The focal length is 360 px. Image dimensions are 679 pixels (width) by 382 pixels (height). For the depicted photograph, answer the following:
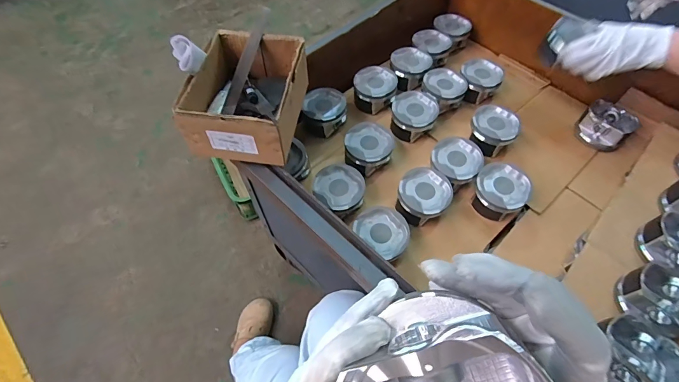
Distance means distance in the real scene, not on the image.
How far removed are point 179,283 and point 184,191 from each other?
334 mm

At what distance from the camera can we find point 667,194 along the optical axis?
0.589m

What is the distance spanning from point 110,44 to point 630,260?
2.099 meters

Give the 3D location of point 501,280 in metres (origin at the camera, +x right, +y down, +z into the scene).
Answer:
(0.078, 0.043, 0.174)

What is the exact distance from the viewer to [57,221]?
4.011 feet

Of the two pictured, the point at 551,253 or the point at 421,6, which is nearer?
the point at 551,253

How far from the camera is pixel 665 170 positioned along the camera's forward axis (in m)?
0.662

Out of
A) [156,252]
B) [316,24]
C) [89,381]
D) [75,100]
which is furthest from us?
[316,24]

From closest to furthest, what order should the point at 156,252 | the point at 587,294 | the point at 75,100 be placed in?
the point at 587,294, the point at 156,252, the point at 75,100

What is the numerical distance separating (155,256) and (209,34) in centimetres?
115.4

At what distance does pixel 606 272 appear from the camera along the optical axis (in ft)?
1.777

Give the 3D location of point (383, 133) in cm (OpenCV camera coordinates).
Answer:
(8.3, -11.0, 69.2)

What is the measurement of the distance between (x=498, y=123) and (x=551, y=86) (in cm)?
25.4

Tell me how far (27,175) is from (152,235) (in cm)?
52.7

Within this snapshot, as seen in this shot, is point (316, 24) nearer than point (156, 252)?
No

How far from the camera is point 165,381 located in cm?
97.8

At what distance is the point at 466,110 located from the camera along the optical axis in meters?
0.795

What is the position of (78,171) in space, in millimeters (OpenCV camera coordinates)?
(-955, -71, 1323)

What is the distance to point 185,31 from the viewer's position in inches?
71.24

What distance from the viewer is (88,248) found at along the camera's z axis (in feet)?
3.886

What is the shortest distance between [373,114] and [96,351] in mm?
993

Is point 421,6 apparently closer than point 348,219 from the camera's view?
No

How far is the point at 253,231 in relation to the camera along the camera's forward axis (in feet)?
4.015
